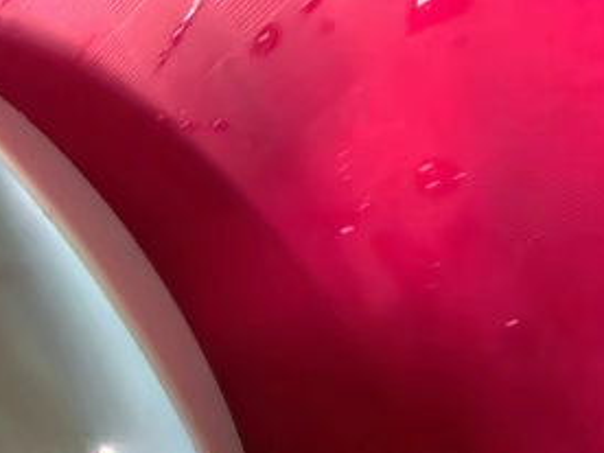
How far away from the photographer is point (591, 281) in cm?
7.4

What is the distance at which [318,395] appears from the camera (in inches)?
3.52

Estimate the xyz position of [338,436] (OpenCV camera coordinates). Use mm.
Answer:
(4, 27, 89)

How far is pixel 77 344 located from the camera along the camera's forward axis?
0.098 meters

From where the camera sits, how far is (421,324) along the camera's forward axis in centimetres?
8.2

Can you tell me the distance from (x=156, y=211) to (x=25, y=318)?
27 millimetres

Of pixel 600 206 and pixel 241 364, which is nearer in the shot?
pixel 600 206

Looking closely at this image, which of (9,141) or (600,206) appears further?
(9,141)

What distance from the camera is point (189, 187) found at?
0.300 feet

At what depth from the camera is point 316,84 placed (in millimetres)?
82

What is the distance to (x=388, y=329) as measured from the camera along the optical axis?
0.275 ft

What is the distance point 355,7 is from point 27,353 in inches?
2.67

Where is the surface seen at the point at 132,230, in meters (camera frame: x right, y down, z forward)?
(-0.023, 0.001, 0.096)

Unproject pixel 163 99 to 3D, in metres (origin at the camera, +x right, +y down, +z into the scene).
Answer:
(-0.018, -0.016, 0.090)

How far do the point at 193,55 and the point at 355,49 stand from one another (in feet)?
0.068

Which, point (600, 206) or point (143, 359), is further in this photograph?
point (143, 359)

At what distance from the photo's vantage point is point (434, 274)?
3.16 inches

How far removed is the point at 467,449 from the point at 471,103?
3.9cm

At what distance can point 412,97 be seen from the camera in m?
0.078

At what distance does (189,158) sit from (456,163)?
1.32 inches
